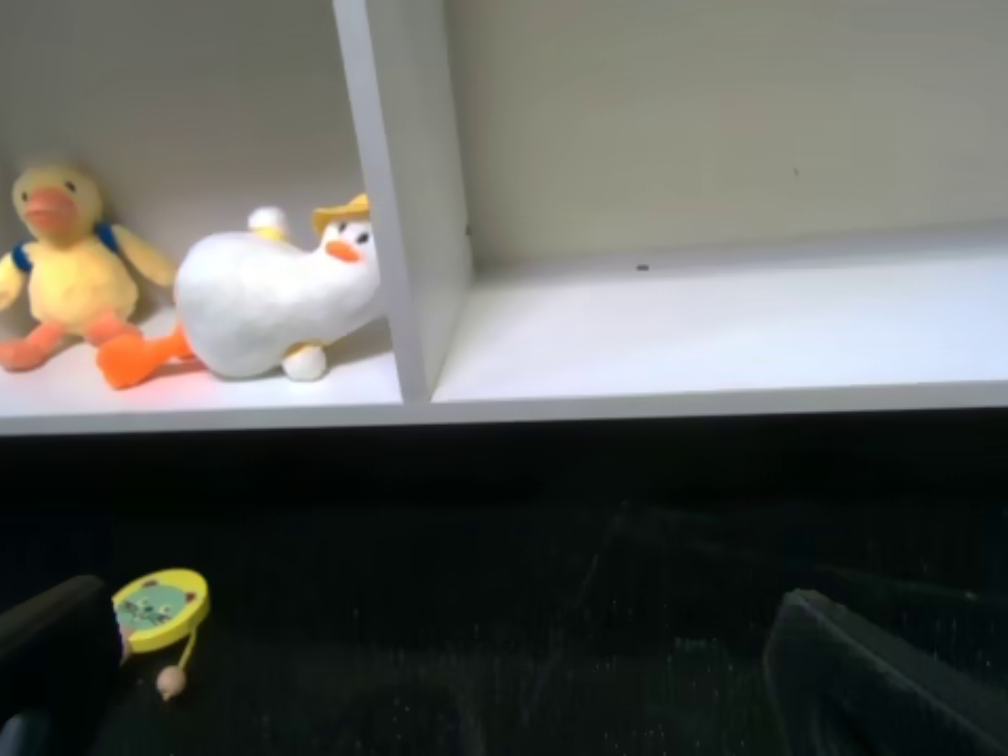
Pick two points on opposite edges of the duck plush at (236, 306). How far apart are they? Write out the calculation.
Physical size ≈ 7.6 cm
Edges: (227, 233), (246, 376)
Apparent size = sqrt((246 - 227)^2 + (376 - 233)^2) = 144 px
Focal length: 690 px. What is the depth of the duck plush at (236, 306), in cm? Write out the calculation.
Distance = focal length * physical size / apparent size = 690 * 7.6 / 144 = 36.4 cm
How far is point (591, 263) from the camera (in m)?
0.47
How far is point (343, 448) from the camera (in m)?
0.47
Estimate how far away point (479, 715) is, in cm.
27.4
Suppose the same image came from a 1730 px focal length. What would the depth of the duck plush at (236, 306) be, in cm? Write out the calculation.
Distance = focal length * physical size / apparent size = 1730 * 7.6 / 144 = 91.3 cm
